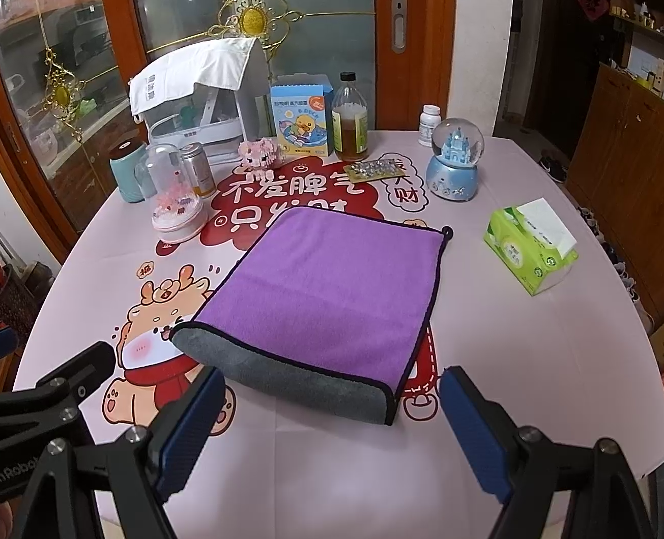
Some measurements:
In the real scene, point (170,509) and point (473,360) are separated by 40.7 cm, point to point.
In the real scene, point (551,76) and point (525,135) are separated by 75.8 cm, point to point.
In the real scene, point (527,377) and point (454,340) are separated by 11.3 cm, point to point.
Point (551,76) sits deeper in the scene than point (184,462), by 201.9 cm.
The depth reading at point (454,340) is 36.7 cm.
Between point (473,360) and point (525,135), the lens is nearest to point (473,360).
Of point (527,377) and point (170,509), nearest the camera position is point (170,509).
